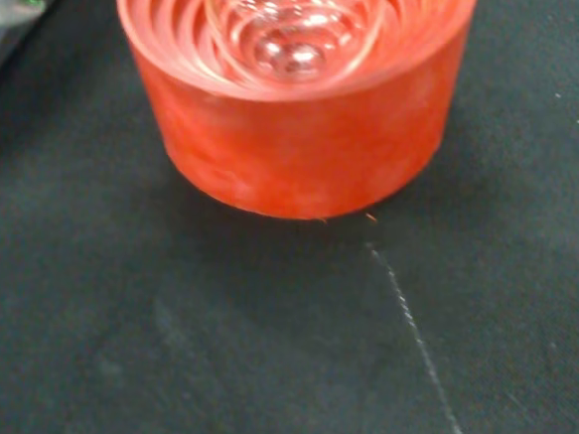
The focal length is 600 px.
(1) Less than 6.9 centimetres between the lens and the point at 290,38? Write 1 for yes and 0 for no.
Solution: 0
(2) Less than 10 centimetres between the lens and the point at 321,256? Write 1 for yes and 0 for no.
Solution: 0
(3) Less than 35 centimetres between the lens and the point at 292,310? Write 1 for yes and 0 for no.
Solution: 1
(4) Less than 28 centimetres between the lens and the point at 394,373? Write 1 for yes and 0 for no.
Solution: 1
